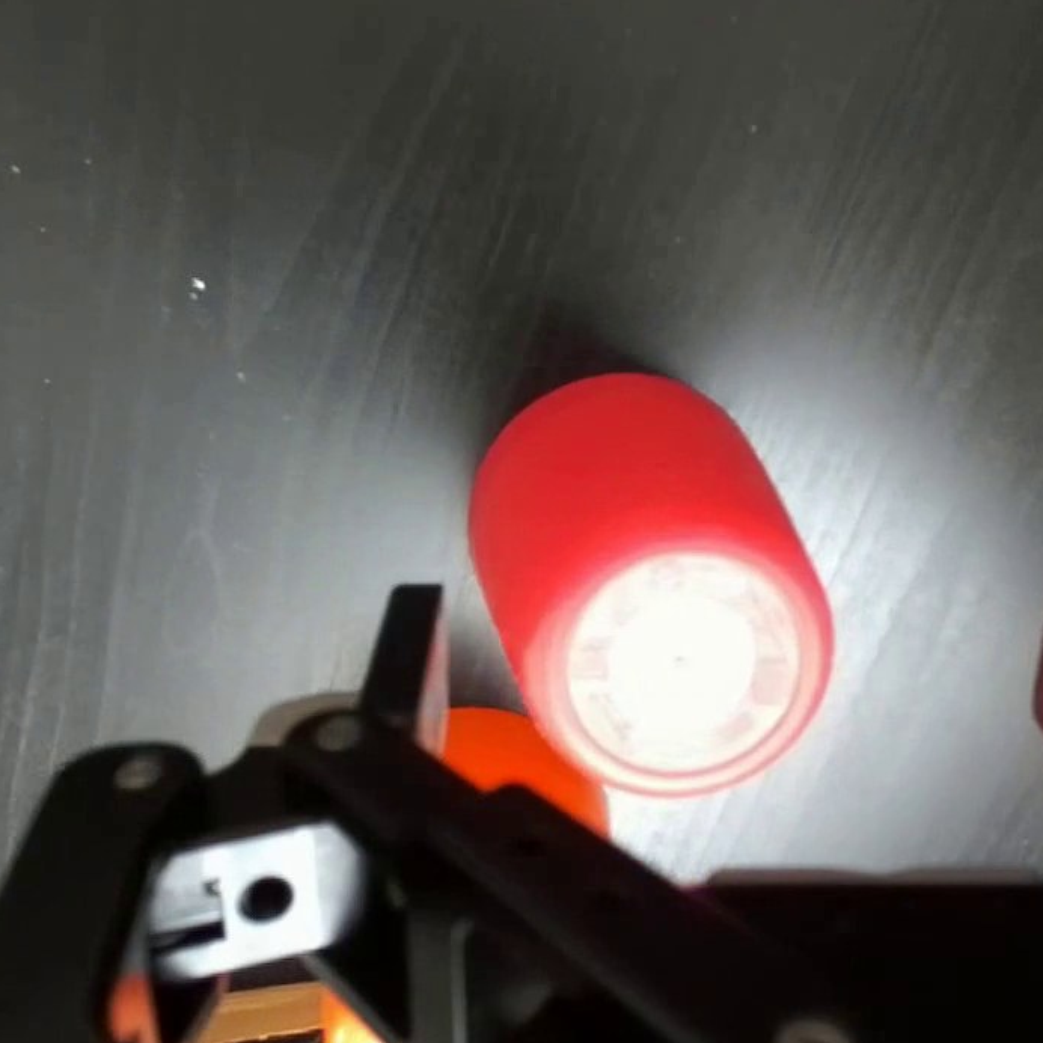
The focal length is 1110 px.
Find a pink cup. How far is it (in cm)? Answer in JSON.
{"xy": [636, 483], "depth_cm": 20.3}
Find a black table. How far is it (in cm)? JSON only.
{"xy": [12, 422], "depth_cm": 25.8}
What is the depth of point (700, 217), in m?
0.256
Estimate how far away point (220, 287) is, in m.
0.253
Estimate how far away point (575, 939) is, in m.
0.080
